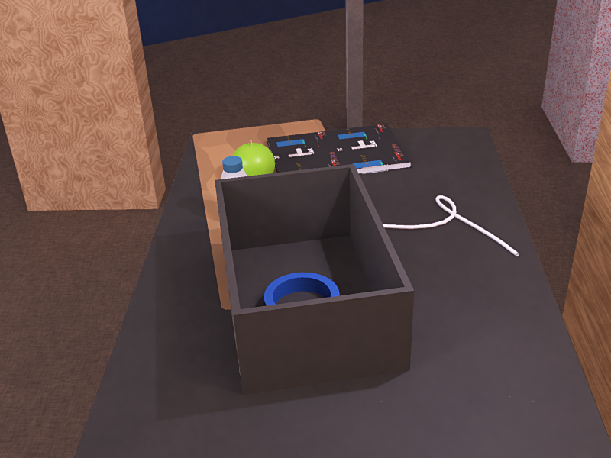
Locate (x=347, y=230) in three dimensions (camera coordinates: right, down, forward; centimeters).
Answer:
(6.4, 0.3, 112.6)

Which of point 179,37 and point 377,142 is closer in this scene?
point 377,142

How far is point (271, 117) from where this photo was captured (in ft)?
10.77

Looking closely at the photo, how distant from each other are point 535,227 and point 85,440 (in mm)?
1961

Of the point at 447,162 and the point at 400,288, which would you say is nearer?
the point at 400,288

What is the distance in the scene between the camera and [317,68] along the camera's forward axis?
3.75 metres

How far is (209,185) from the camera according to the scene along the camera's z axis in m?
1.28

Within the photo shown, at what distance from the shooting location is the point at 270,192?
1.07 metres

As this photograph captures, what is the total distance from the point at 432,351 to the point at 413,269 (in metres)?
0.17

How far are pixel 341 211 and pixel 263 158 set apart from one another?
0.20m

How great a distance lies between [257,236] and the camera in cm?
110.4

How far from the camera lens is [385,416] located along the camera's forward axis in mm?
834

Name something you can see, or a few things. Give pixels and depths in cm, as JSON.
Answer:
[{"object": "book", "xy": [341, 149], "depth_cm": 134.6}]

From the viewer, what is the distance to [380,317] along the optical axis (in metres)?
0.84

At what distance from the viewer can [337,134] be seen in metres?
1.40

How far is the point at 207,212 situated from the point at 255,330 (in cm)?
42.4

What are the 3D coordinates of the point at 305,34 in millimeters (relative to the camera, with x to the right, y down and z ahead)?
(-2, -1083, 4178)

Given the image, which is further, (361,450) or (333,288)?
(333,288)
